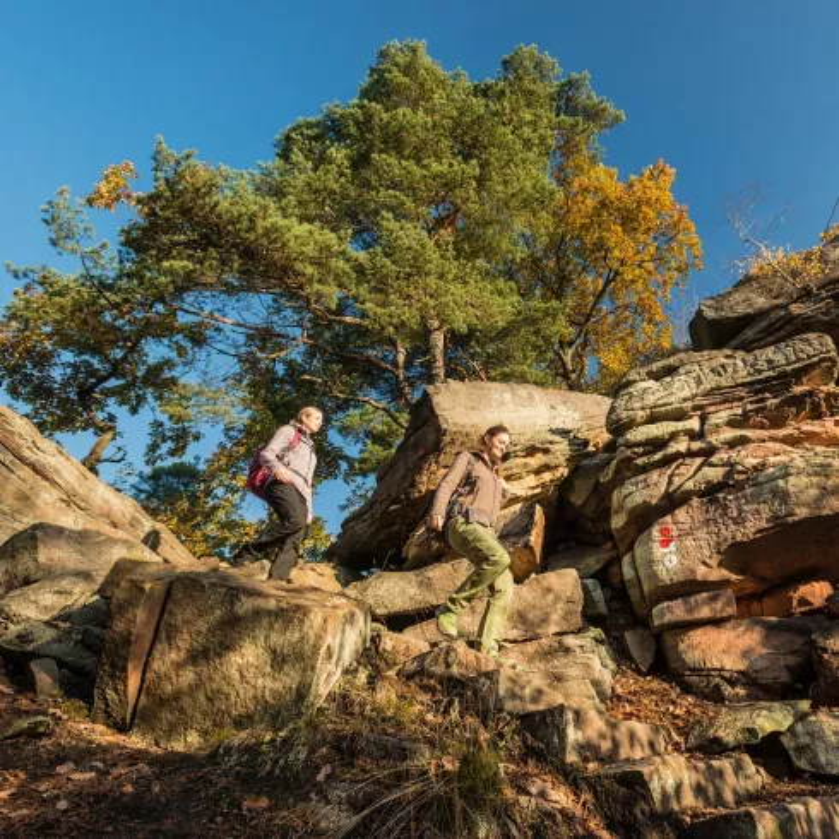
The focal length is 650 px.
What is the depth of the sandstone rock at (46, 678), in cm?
531.6
